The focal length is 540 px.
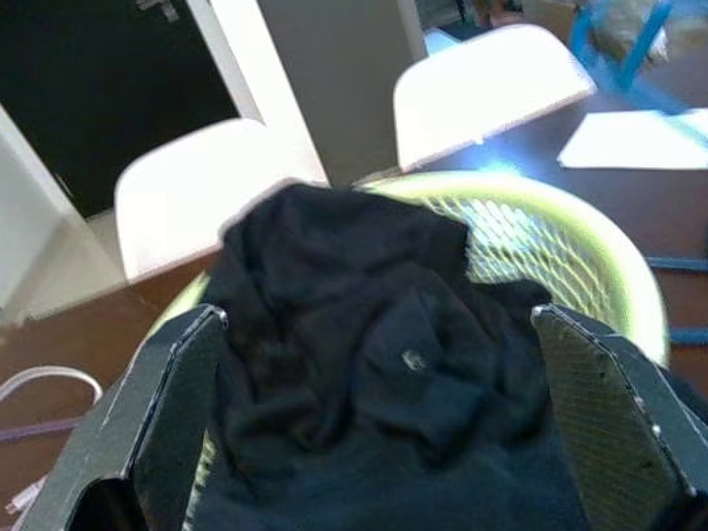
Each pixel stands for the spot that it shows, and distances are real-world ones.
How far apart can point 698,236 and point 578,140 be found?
0.694ft

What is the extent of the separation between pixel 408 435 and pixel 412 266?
127mm

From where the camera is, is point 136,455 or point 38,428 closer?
point 136,455

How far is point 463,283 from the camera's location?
13.86 inches

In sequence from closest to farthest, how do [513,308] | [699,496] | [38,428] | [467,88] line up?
[699,496], [513,308], [38,428], [467,88]

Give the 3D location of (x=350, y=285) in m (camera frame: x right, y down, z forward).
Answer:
(-0.003, 0.013, 0.363)

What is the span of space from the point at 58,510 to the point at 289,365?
284 millimetres

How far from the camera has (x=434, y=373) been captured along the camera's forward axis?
0.973 ft

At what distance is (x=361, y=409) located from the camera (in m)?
0.30

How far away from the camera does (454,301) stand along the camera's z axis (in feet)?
1.08

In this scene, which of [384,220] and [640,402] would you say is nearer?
[640,402]

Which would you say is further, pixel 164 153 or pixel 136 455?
pixel 164 153

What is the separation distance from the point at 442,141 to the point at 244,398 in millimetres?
536

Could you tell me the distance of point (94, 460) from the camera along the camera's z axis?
0.07 m

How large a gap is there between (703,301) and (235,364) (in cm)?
29.5

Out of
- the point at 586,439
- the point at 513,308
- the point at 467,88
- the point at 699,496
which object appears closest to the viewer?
the point at 699,496

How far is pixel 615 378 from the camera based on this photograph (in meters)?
0.08

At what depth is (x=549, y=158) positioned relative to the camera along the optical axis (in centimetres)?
56.0

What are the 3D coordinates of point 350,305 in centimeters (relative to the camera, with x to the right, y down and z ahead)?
(-0.3, 2.6, 35.7)

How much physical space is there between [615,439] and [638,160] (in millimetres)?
488

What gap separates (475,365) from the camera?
0.30m

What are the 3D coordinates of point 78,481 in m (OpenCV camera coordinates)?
(-0.034, 0.027, 0.065)

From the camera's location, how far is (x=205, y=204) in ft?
2.56
